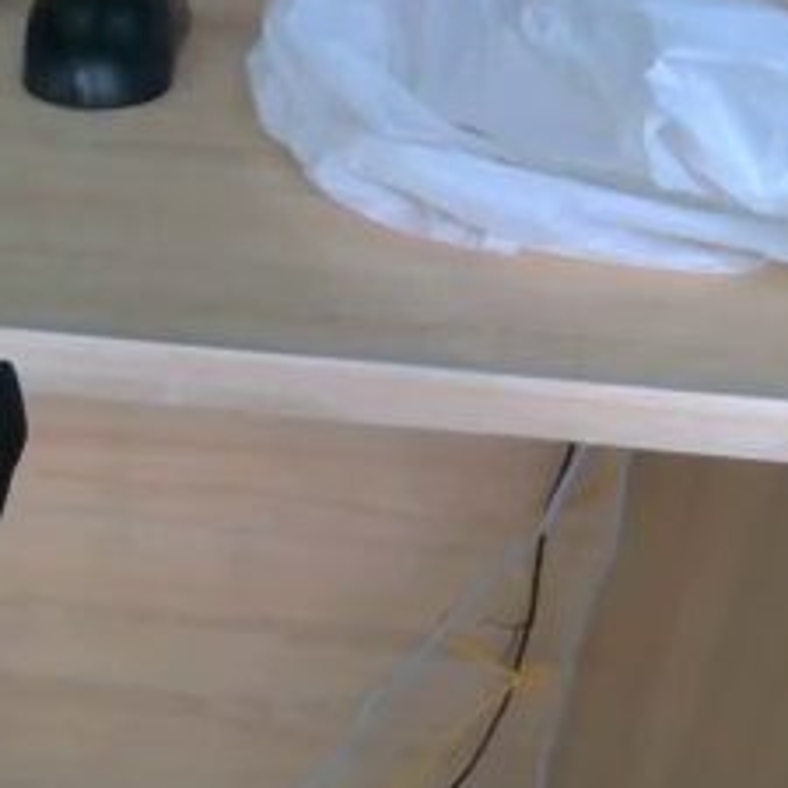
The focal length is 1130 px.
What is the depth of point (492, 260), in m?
0.30
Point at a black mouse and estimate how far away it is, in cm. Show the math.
Pixel: (106, 22)
Edges: (26, 38), (180, 38)
Span in pixels = 180 − 26 = 154 px
Physical span ≈ 5.0 cm
Distance from the camera = focal length × physical span / span in pixels = 1130 × 5.0 / 154 = 36.7 cm
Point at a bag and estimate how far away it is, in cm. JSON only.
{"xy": [653, 43], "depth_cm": 24.3}
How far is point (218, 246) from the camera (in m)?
0.30
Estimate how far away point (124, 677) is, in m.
1.01
